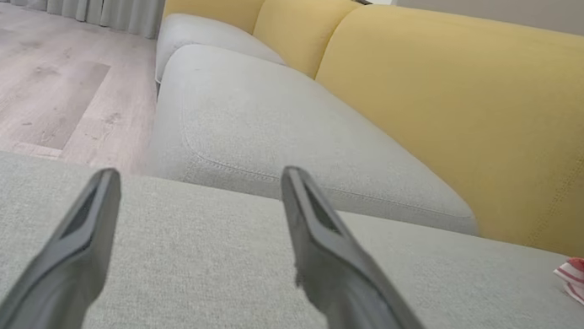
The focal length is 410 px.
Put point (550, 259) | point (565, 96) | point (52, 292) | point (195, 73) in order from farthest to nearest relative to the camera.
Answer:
point (195, 73) > point (565, 96) > point (550, 259) > point (52, 292)

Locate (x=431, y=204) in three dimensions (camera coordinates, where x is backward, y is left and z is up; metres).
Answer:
(-0.752, -0.225, -0.065)

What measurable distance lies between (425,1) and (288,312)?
5.583 feet

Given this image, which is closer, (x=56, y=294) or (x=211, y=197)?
(x=56, y=294)

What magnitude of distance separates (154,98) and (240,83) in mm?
1024

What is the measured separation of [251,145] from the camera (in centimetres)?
66.8

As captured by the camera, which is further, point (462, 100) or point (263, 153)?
point (462, 100)

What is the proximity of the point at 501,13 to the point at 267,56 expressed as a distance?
34.54 inches

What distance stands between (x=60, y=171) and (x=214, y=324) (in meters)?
0.230

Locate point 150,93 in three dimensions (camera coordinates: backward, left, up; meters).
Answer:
(-1.933, 0.692, 0.353)

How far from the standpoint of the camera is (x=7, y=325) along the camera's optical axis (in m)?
0.055

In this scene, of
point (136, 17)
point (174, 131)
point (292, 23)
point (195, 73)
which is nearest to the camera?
point (174, 131)

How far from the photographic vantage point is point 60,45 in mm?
2198

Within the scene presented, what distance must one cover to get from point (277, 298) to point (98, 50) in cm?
253.4

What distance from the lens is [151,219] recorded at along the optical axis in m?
0.328

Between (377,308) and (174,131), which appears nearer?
(377,308)

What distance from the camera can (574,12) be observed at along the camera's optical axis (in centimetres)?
116.5

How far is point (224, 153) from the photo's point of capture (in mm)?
629

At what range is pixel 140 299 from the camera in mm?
243

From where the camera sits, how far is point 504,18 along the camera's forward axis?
1367 millimetres

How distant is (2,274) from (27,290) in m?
0.207

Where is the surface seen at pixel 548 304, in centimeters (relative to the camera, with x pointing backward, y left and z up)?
(-44.4, -23.6, -13.1)

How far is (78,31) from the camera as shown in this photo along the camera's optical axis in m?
2.720
